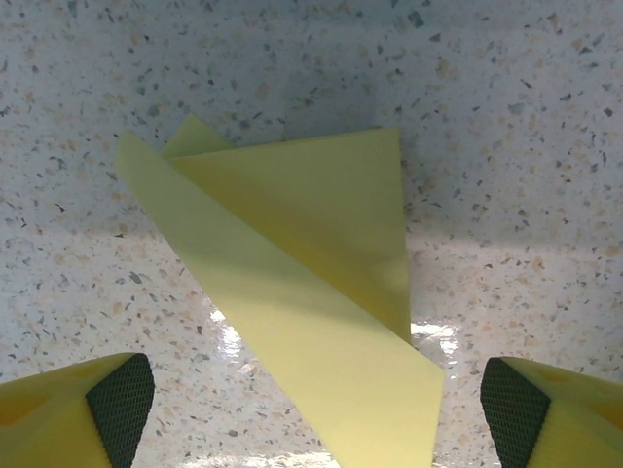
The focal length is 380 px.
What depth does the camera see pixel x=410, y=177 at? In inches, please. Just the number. 4.8
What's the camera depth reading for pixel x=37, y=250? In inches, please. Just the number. 5.3
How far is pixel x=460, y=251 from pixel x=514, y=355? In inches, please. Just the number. 1.8
